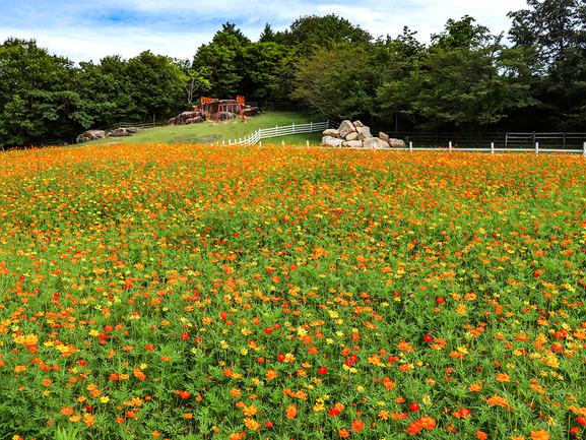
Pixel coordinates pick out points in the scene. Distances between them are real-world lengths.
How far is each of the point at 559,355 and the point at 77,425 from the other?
4461 millimetres

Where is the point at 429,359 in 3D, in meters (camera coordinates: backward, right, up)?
(-3.87, 1.34, -1.37)

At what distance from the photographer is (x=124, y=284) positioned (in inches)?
199

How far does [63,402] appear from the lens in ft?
10.1

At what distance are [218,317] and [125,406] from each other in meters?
1.38

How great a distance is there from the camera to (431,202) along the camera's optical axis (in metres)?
8.42

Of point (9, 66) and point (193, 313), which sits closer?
point (193, 313)

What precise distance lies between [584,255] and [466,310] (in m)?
2.55

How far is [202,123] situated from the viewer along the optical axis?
43.9 metres

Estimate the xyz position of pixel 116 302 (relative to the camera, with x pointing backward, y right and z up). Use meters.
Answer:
(-4.36, -2.02, -0.94)

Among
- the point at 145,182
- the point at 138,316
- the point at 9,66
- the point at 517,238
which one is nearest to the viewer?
the point at 138,316

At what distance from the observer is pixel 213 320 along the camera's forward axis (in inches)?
165

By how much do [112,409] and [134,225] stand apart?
5379 millimetres

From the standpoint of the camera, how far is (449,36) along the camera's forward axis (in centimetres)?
3444

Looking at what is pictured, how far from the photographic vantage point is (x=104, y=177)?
11550 millimetres

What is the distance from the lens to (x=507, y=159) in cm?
1325

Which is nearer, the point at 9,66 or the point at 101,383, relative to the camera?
the point at 101,383

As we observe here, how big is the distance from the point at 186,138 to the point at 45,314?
102 ft

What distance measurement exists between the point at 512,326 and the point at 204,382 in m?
3.21

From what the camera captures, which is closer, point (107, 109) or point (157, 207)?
point (157, 207)

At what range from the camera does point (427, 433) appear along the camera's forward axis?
9.61 feet

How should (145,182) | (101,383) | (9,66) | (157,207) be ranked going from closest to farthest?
(101,383), (157,207), (145,182), (9,66)

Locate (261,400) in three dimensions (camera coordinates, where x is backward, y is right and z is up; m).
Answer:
(-3.51, -0.29, -1.64)
